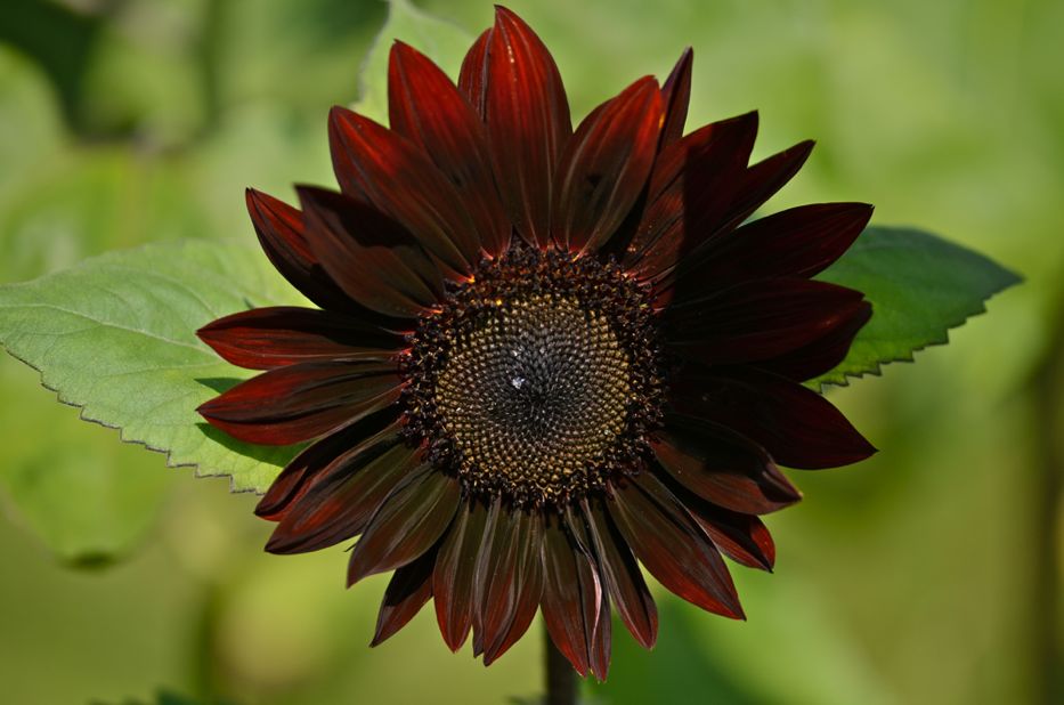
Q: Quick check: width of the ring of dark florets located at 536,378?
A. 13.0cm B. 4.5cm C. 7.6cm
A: B. 4.5cm
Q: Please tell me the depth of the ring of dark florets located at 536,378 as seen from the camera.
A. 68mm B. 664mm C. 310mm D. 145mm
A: C. 310mm
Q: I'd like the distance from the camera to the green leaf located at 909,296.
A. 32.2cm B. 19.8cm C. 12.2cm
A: A. 32.2cm
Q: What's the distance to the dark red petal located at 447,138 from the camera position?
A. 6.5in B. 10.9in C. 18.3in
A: B. 10.9in
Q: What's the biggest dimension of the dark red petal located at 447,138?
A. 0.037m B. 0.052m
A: A. 0.037m
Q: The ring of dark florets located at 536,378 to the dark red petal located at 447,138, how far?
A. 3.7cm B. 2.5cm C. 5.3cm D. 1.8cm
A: C. 5.3cm
